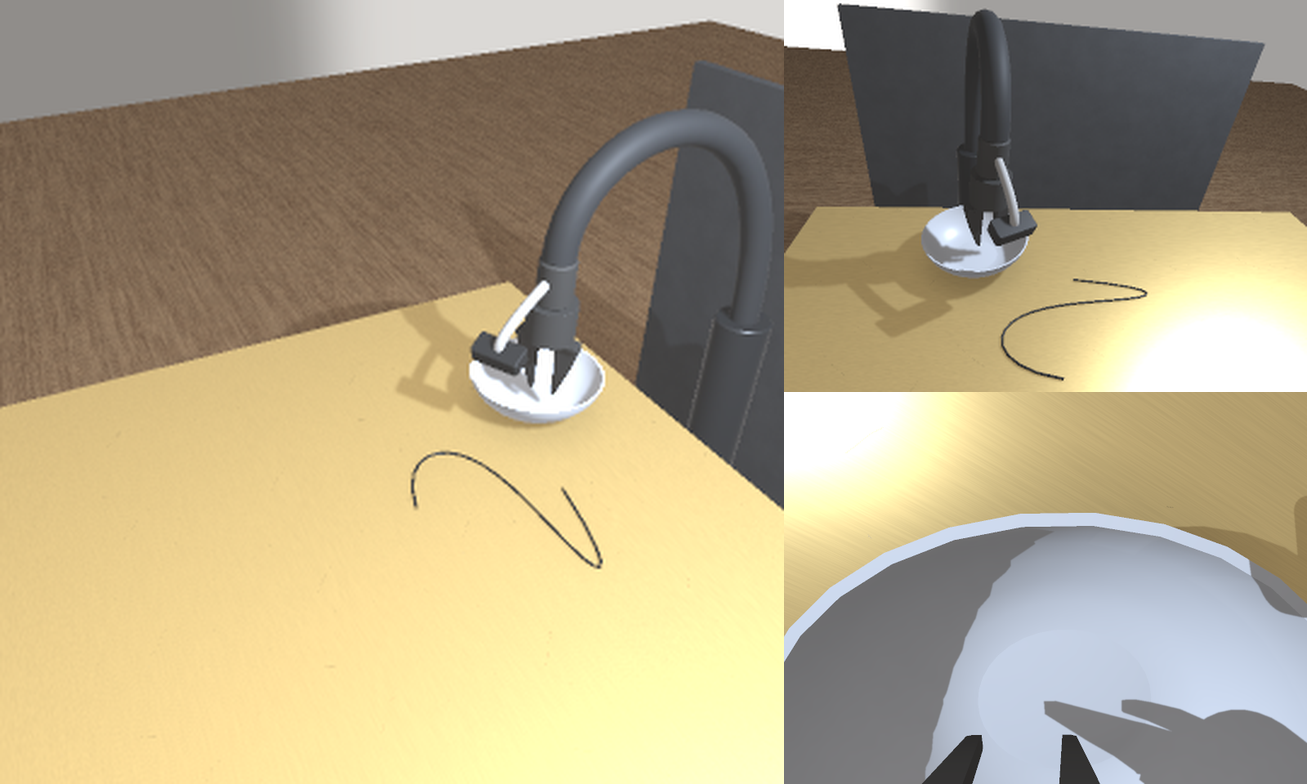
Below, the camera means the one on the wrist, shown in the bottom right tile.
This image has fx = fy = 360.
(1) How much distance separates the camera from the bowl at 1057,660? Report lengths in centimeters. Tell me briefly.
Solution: It's 15.1 centimeters away.
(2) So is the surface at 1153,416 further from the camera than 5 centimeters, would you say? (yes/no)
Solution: Yes.
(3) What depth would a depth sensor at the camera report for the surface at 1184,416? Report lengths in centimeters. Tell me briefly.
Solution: Its depth is about 11.7 centimeters.
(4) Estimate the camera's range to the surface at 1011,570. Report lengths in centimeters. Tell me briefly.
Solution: I'd estimate 12.0 centimeters.
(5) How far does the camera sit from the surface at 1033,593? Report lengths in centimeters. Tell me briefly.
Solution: Depth: 13.4 centimeters.
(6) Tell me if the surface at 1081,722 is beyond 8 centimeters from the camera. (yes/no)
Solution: Yes.
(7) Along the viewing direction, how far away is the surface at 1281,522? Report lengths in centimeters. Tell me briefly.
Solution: Its depth is about 12.9 centimeters.
